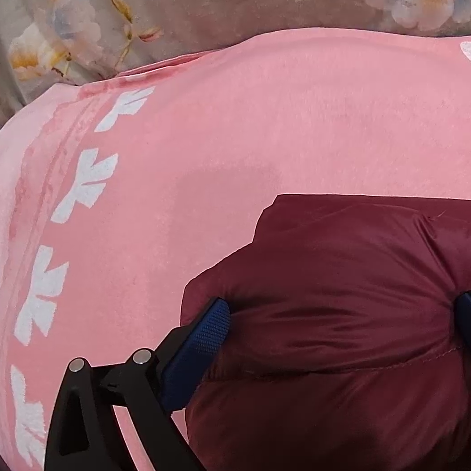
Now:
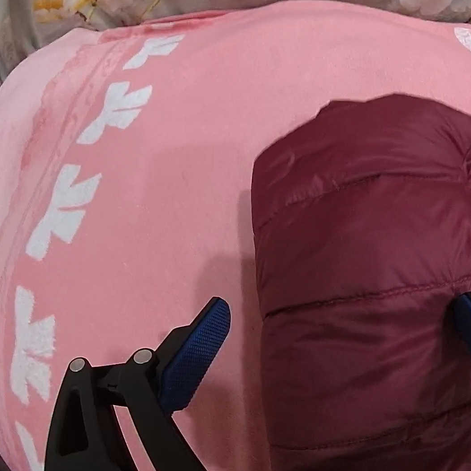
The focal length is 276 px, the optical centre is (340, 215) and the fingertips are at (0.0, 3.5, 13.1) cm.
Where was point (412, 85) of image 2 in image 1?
[407, 132]
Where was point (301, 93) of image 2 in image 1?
[265, 163]
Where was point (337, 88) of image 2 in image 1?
[310, 149]
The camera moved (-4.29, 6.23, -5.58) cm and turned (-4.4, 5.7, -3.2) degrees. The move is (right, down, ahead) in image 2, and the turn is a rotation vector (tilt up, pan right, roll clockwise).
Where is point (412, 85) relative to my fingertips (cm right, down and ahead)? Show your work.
In image 1: (407, 132)
Lens distortion: too large to triangulate
Depth: about 29.3 cm
Right of the camera: about 8.5 cm
Down from the camera: about -15.3 cm
From the fingertips = (right, down, depth) - fingertips = (8.5, -15.3, 29.3) - (0.0, 3.5, 13.1) = (8.5, -18.8, 16.2) cm
Would closing now pinch that exact spot? no
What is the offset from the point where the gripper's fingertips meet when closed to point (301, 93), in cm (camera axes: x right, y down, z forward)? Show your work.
In image 1: (265, 163)
Lens distortion: noticeable, but triangulation still works here
With the camera's turn undone = (265, 163) rotated by (4.4, -5.7, 3.2) degrees = (237, 133)
Parallax in x = 237 - 301 = -64 px
Pixels from centre = 237 - 340 = -103 px
Depth = (focal length * move right - pixels from centre * move ahead) / parallax = (276 * (-4.29) - (-103) * (-5.58)) / (-64) = (-1184.04 - 574.74) / (-64) = -1758.78 / (-64) = 27.5 cm
Right of the camera: about -4.1 cm
Down from the camera: about -13.1 cm
From the fingertips = (right, down, depth) - fingertips = (-4.1, -13.1, 27.5) - (0.0, 3.5, 13.1) = (-4.1, -16.6, 14.4) cm
Would closing now pinch that exact spot? no
